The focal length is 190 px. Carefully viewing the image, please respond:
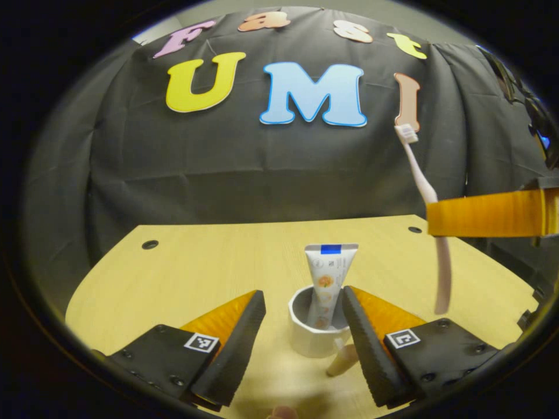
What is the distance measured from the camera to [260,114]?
21.03 inches

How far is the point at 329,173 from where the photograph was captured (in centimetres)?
60.9

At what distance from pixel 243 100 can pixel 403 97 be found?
0.62 m

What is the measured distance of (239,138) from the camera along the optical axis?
555 millimetres

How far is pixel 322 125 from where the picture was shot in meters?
0.56

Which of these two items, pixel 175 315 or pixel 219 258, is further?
pixel 219 258

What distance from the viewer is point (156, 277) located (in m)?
0.32

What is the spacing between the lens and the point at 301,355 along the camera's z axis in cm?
17.9

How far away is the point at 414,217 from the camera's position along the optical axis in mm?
664

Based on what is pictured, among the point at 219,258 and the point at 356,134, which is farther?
the point at 356,134

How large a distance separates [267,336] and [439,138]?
3.093 feet

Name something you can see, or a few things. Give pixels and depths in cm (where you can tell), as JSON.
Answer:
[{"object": "cup", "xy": [317, 331]}, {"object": "paste", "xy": [326, 282], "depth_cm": 16.4}, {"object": "desk", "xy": [207, 273], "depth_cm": 35.6}]

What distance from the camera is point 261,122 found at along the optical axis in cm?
54.4

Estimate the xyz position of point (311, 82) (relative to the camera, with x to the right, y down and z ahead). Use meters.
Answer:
(0.093, -0.487, 0.485)

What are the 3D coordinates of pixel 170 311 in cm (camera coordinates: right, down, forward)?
(-19.8, 19.5, 23.8)

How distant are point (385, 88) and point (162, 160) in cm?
88.5

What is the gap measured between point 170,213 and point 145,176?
0.634 feet
